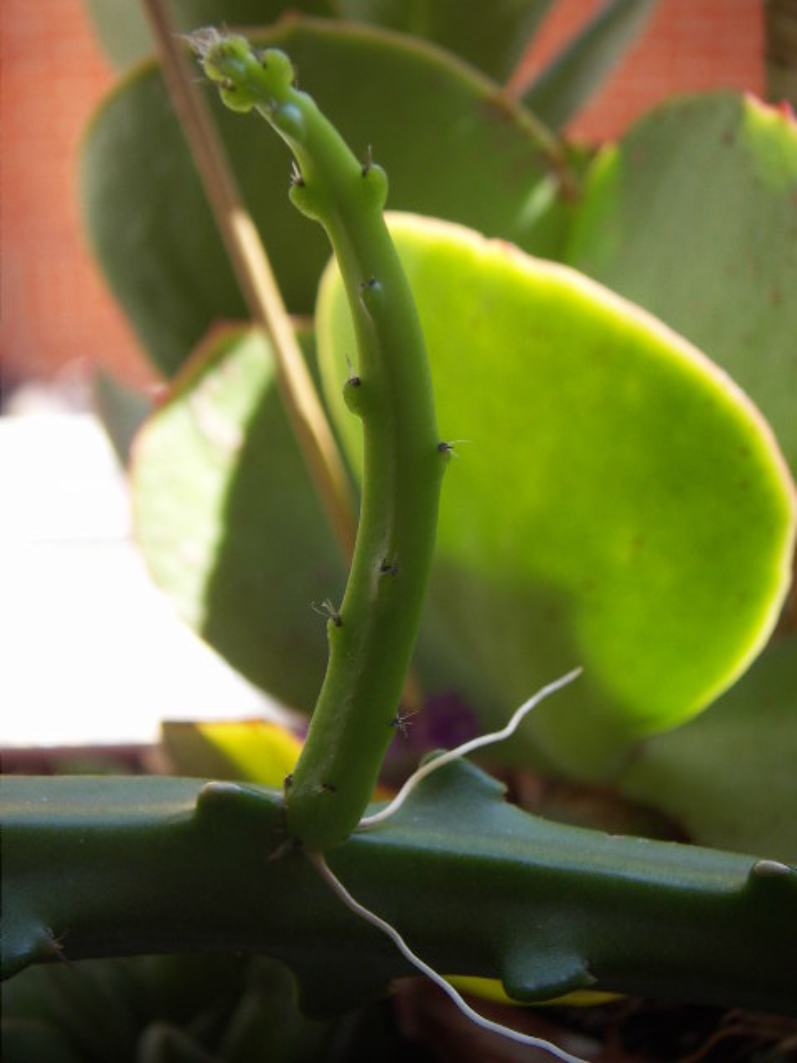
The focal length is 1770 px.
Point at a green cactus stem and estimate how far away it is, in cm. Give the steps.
Pixel: (386, 449)
Edge pixels: (286, 57), (352, 827)
Size in pixels = √((352 − 286)² + (827 − 57)²) = 773 px
Actual size ≈ 10.0 cm
Depth = focal length × actual size ÷ size in pixels = 1770 × 10.0 ÷ 773 = 22.9 cm
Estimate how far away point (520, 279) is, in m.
0.304
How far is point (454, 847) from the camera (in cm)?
25.8
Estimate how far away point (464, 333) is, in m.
0.319
